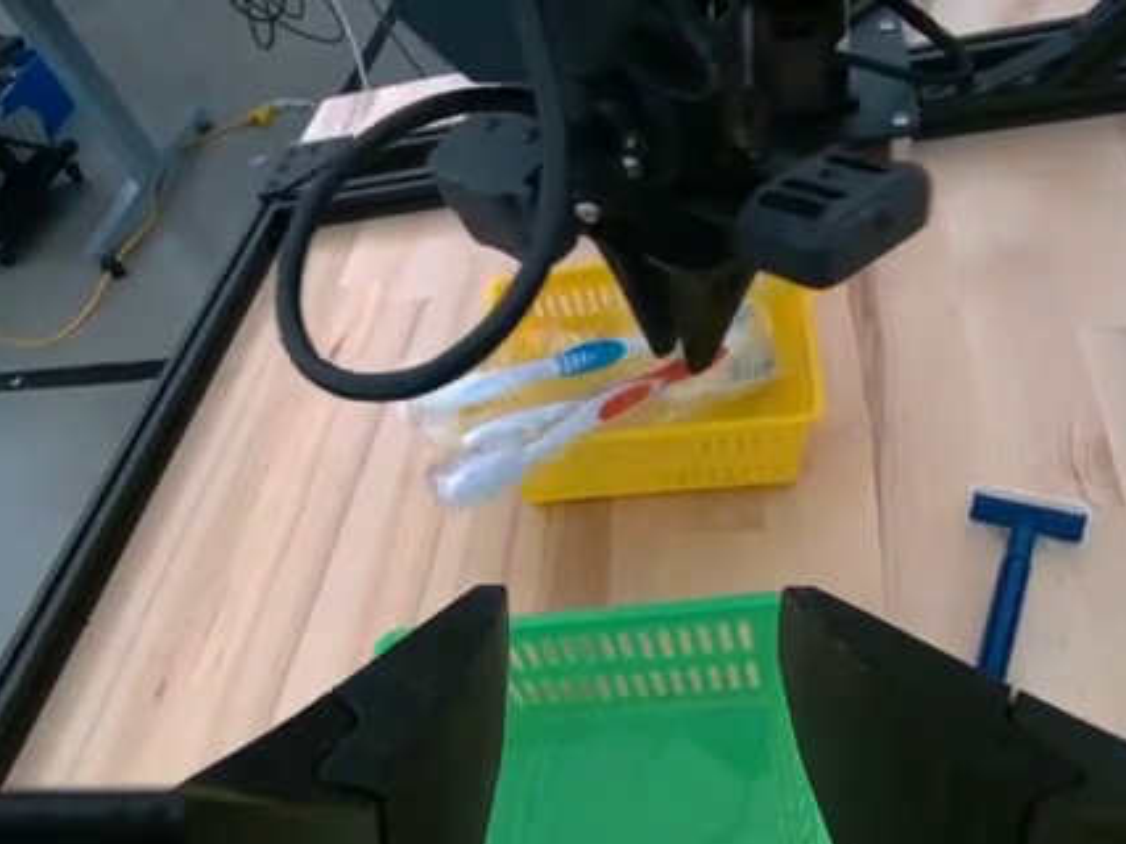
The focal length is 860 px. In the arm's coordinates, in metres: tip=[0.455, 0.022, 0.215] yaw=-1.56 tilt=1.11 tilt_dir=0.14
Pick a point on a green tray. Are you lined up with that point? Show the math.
Green tray: at (631, 795)
Spot straight below the gripper: below the picture
Offset right in the picture ≈ -0.042 m
Offset up in the picture ≈ 0.067 m
Picture right, in the arm's axes = (cos(yaw), sin(yaw)) = (cos(-1.56), sin(-1.56)) = (0.011, -1.000)
Picture up, in the arm's axes = (-sin(yaw), cos(yaw)) = (1.000, 0.011)
Move = offset right × picture right + offset up × picture up = -0.042 × (0.011, -1.000) + 0.067 × (1.000, 0.011) = (0.067, 0.043) m
Goal = tip + move = (0.455, 0.022) + (0.067, 0.043) = (0.522, 0.065) m
Distance to move = √(0.067² + 0.043²) = 0.080 m
Lined up (within 0.02 m)? 0.080 ≥ 0.02, so no
